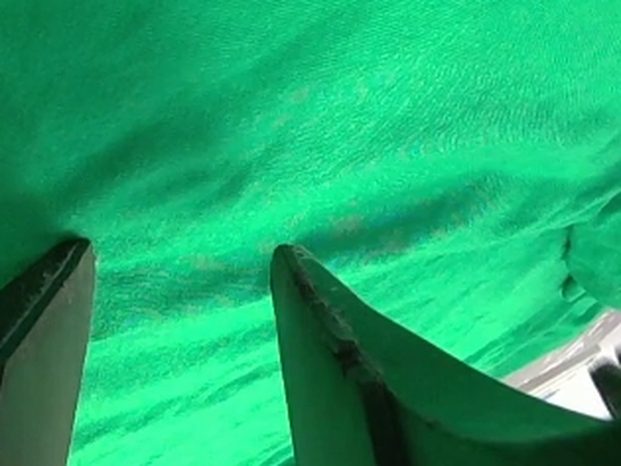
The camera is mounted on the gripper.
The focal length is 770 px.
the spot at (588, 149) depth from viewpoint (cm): 28
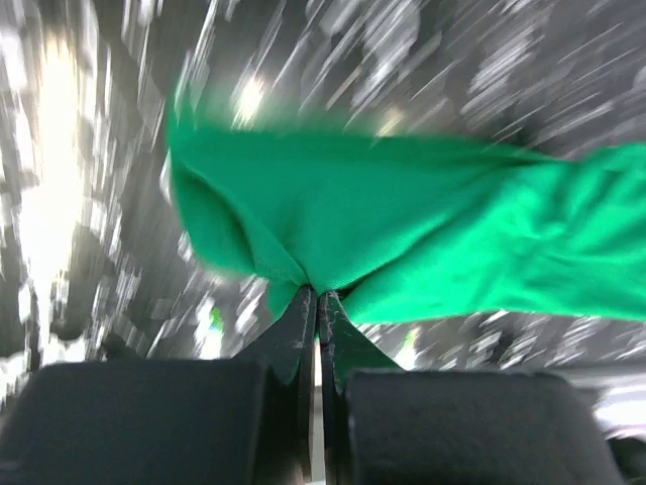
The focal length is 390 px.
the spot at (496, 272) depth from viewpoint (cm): 33
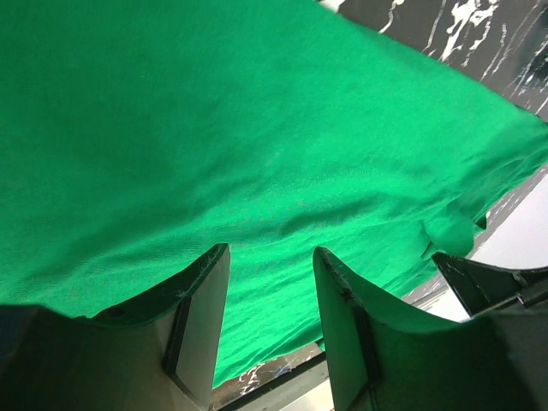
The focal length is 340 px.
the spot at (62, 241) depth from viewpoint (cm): 12
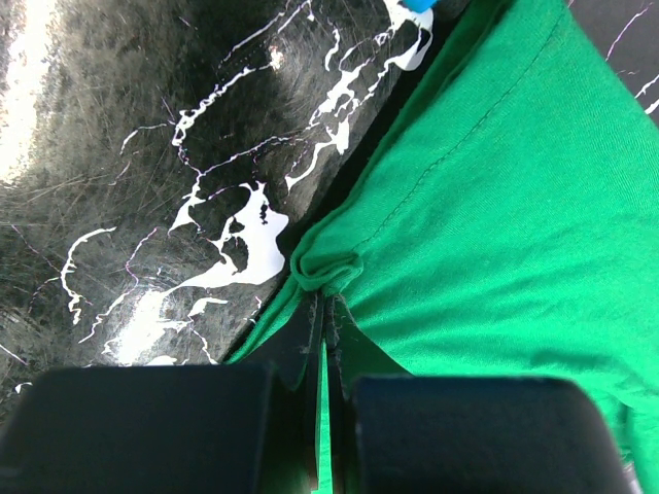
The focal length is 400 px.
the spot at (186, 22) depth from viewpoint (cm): 9
